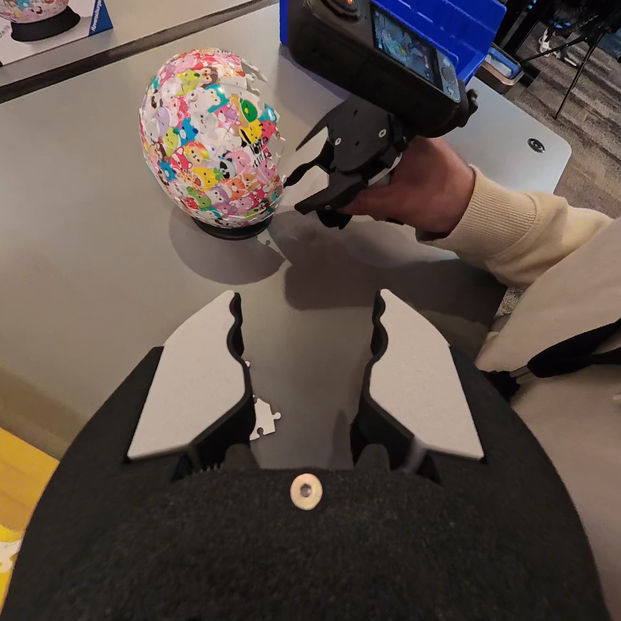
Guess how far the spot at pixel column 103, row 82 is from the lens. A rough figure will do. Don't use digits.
thirteen inches
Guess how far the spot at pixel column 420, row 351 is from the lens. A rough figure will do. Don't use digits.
three inches
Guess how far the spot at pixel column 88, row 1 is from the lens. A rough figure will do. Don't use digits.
thirteen inches
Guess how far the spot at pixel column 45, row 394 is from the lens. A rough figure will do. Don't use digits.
eight inches
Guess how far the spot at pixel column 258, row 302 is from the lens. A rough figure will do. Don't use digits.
ten inches
